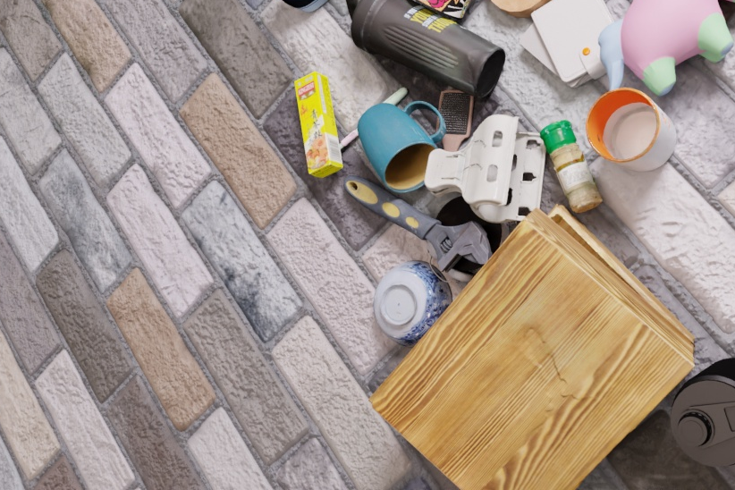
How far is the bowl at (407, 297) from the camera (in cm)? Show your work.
Endpoints: (436, 268), (382, 331)
Real size ≈ 10.7 cm
Size in pixels = √((436 - 382)² + (331 - 268)²) = 83 px
Focal length ≈ 820 px
Distance = focal length × real size / size in pixels = 820 × 10.7 / 83 = 105.7 cm
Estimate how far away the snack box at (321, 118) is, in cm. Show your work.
Endpoints: (310, 73), (326, 176)
Real size ≈ 14.7 cm
Size in pixels = √((326 - 310)² + (176 - 73)²) = 104 px
Distance = focal length × real size / size in pixels = 820 × 14.7 / 104 = 115.9 cm
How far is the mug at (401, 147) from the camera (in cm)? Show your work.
Endpoints: (409, 103), (409, 192)
Real size ≈ 11.7 cm
Size in pixels = 192 - 103 = 89 px
Distance = focal length × real size / size in pixels = 820 × 11.7 / 89 = 107.8 cm
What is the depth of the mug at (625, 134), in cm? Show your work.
Endpoints: (585, 129), (675, 129)
Real size ≈ 10.3 cm
Size in pixels = 675 - 585 = 90 px
Distance = focal length × real size / size in pixels = 820 × 10.3 / 90 = 93.8 cm
